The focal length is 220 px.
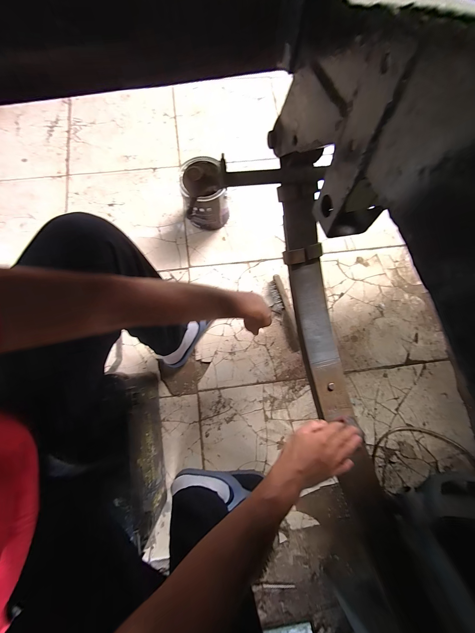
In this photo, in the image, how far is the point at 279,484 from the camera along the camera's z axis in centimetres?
33.1

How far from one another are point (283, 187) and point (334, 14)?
0.181 m

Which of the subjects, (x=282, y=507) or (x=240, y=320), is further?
(x=240, y=320)

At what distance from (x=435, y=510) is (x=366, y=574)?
0.767 feet

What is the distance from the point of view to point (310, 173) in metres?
0.372

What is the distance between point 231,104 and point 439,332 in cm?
107.0

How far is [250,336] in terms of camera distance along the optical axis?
707mm

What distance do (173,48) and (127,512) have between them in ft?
2.260

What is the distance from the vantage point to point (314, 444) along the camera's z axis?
371 mm

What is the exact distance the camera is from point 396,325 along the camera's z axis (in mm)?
703

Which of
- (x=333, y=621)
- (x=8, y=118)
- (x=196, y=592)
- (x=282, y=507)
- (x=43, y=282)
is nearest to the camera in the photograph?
(x=43, y=282)

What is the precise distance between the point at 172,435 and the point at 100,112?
1.131 m

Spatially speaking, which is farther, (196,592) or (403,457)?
(403,457)

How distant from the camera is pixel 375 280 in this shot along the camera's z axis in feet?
2.404

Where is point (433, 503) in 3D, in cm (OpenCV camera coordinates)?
(48.3, 45.9, 55.3)

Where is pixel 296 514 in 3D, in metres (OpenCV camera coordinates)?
(0.162, 0.540, 0.613)

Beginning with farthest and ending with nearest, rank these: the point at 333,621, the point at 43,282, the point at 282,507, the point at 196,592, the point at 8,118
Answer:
the point at 8,118, the point at 333,621, the point at 282,507, the point at 196,592, the point at 43,282

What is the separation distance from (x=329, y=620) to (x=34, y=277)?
3.068ft

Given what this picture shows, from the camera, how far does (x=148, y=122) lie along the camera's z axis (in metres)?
0.827

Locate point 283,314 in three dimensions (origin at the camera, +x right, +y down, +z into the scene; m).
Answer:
(0.145, -0.007, 0.715)

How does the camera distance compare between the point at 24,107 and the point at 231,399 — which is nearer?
the point at 231,399

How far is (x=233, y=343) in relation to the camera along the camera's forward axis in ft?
2.313

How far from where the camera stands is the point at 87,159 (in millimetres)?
789
